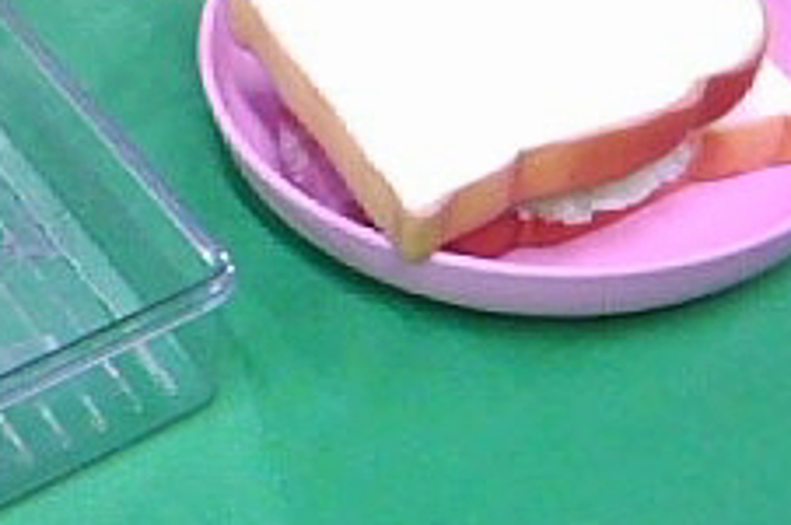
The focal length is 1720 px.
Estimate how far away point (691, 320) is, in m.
0.480
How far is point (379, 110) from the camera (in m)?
0.470
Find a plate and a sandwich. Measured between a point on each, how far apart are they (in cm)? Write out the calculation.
Plate: at (694, 243), depth: about 49.1 cm
Sandwich: at (516, 68), depth: about 48.2 cm
Offset in the image plane: about 7.1 cm
Depth offset = 49.1 - 48.2 = 0.9 cm
Straight-line distance = sqrt(offset in the image plane^2 + depth offset^2) = sqrt(7.1^2 + 0.9^2) = 7.2 cm
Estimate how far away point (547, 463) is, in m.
0.449
